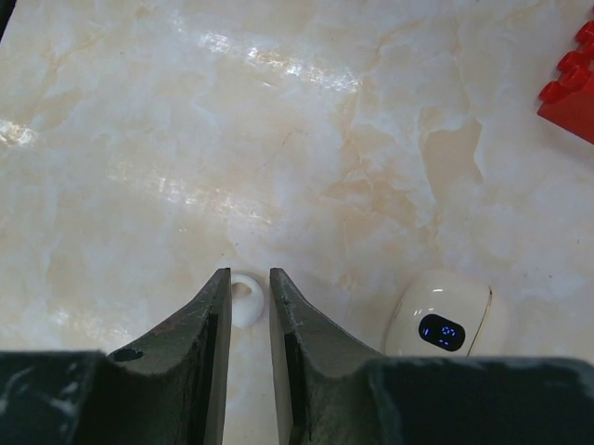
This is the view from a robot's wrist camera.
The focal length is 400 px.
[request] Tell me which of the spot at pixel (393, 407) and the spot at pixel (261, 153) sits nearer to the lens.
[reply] the spot at pixel (393, 407)
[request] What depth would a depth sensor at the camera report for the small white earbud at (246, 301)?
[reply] about 195 mm
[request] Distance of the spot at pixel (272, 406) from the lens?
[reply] about 194 mm
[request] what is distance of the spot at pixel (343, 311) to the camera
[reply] about 197 mm
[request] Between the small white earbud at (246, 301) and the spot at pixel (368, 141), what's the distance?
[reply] about 99 mm
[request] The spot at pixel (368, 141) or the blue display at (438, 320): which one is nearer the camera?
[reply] the blue display at (438, 320)
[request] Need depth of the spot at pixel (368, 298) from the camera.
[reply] about 197 mm
